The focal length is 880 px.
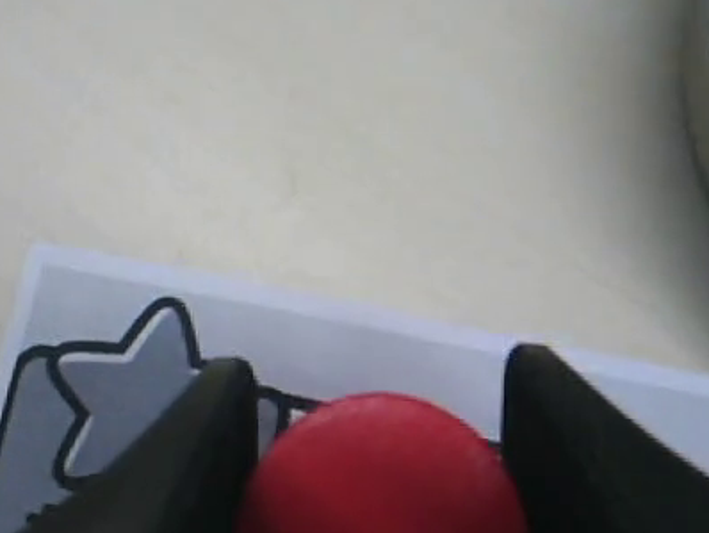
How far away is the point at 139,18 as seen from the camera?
0.607 ft

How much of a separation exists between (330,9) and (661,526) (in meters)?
0.139

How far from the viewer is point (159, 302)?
0.173 m

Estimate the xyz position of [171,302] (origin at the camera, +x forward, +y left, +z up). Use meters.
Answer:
(0.173, 0.036, -0.007)

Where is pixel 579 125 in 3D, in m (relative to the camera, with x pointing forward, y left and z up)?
(0.181, -0.047, 0.029)

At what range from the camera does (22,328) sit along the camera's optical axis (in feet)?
0.565

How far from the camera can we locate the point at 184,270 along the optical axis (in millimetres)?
175

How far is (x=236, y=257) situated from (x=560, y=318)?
0.214 ft

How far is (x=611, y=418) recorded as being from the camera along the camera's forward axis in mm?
95

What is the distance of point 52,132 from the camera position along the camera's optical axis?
0.180 meters

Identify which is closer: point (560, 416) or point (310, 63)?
point (560, 416)

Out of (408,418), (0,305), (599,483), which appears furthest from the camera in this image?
(0,305)

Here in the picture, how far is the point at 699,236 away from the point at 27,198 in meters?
0.135

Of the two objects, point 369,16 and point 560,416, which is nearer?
point 560,416

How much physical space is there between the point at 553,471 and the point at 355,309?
0.082 metres

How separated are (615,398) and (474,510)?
77 mm

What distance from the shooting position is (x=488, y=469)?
0.344 ft

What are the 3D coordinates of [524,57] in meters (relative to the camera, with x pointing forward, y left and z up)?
(0.184, -0.036, 0.044)

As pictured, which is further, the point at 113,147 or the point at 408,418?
the point at 113,147

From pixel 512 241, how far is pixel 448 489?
8.1 centimetres

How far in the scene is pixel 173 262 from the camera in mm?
175

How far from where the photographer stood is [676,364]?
0.172 metres

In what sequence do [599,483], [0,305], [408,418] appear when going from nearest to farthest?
[599,483] < [408,418] < [0,305]
